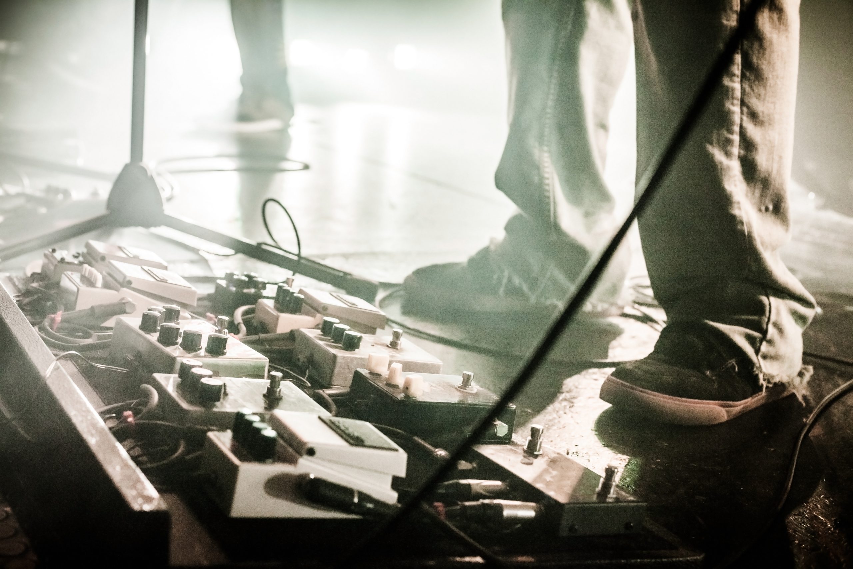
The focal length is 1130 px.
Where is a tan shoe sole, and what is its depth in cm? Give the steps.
Pixel: (682, 404)
Opposite edges: (599, 396), (791, 392)
Apparent size = √((791 − 599)² + (396 − 392)²) = 192 px
True size ≈ 23.0 cm
Depth = focal length × true size ÷ apparent size = 1130 × 23.0 ÷ 192 = 135.4 cm
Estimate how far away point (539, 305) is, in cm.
173.2
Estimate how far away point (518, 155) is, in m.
1.688
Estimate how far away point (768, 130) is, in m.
1.378
